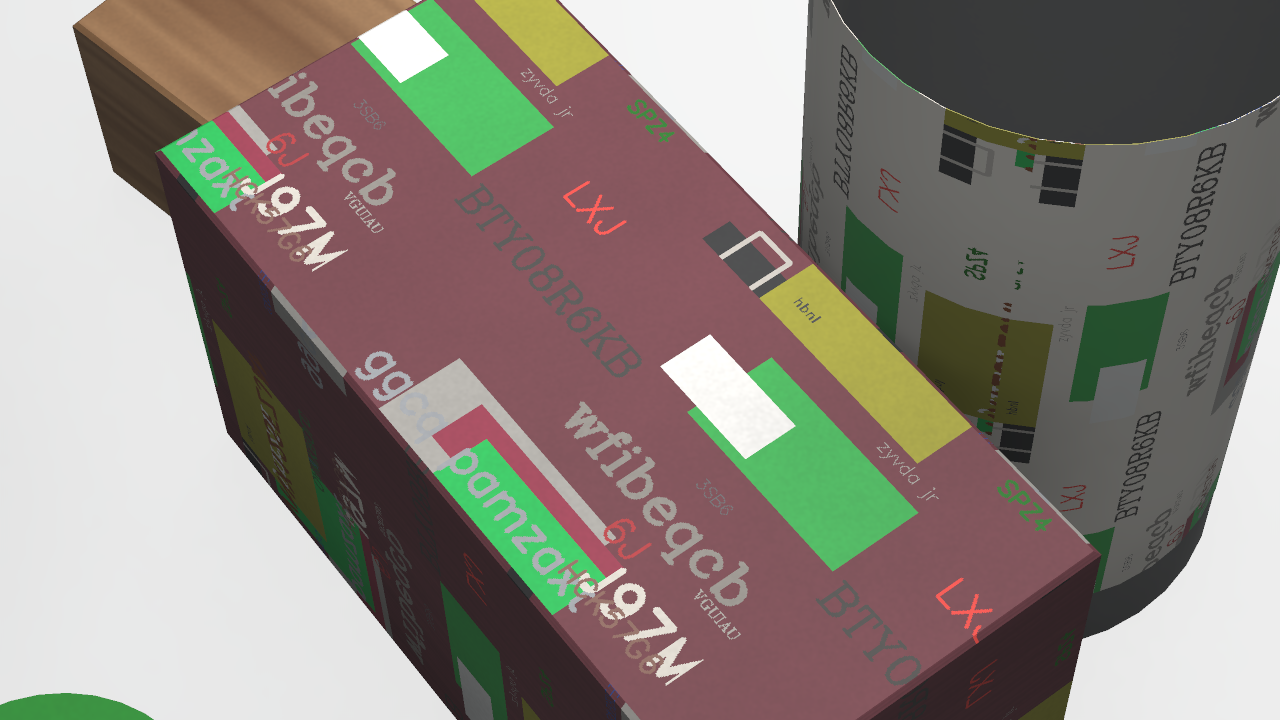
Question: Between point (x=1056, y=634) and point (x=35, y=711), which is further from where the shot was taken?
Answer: point (x=1056, y=634)

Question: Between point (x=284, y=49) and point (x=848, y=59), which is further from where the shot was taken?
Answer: point (x=284, y=49)

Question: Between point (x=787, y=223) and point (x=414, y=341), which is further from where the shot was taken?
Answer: point (x=787, y=223)

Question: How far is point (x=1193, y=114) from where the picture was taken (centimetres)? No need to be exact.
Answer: 34

